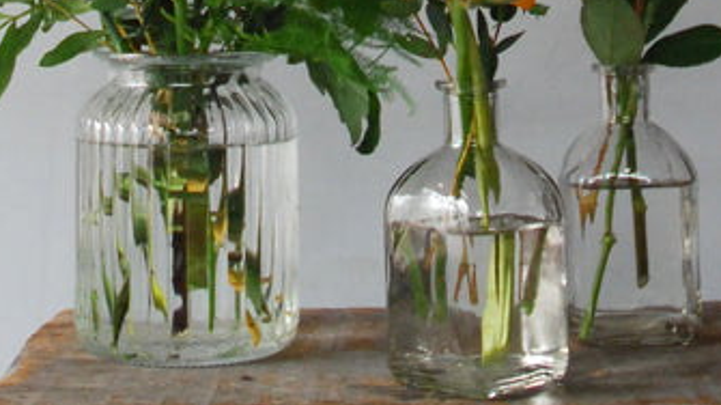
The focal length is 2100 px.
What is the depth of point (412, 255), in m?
0.924
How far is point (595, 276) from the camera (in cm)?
98.2
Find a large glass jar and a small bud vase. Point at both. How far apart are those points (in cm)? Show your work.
Large glass jar: pixel (188, 212), depth ≈ 95.2 cm
Small bud vase: pixel (476, 263), depth ≈ 91.5 cm
Gap across the image ≈ 13.1 cm
Depth gap = 95.2 − 91.5 = 3.7 cm
Distance = √(gap across the image² + depth gap²) = √(13.1² + 3.7²) = 13.6 cm
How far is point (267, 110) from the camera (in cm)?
98.5
